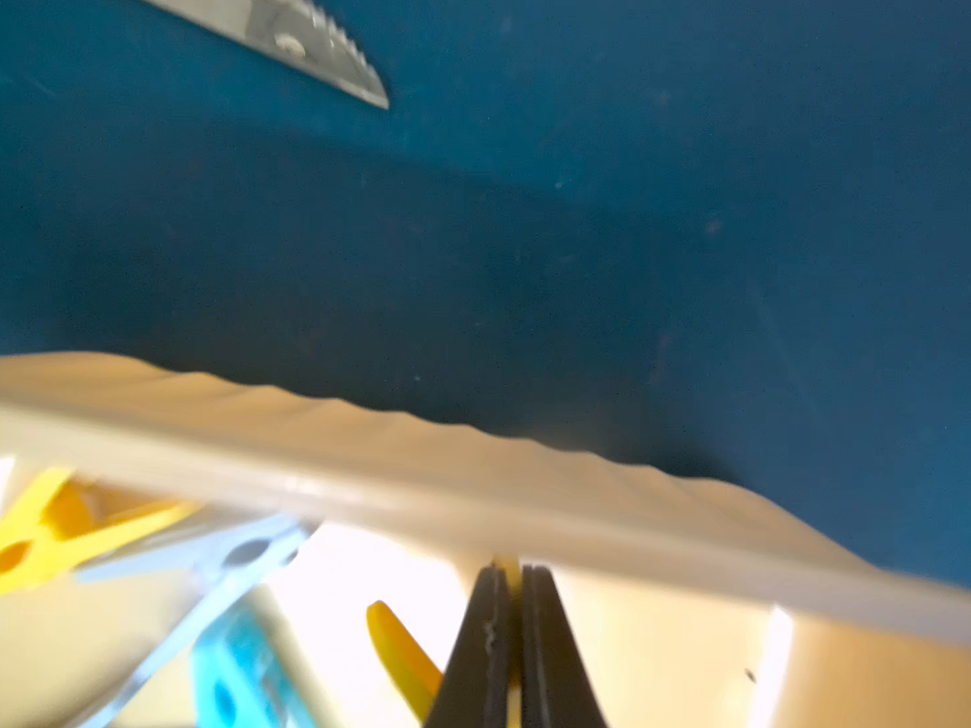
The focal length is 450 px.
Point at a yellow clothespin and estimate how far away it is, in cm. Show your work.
Position in the image: (50, 533)
Edges: (42, 471), (84, 561)
Apparent span = sqrt((84 - 42)**2 + (561 - 471)**2) = 99 px
Physical span ~ 2.1 cm
Distance from the camera = focal length * physical span / apparent span = 450 * 2.1 / 99 = 9.5 cm
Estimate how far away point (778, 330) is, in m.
0.121
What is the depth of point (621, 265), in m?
0.118
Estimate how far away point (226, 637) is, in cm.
11.4
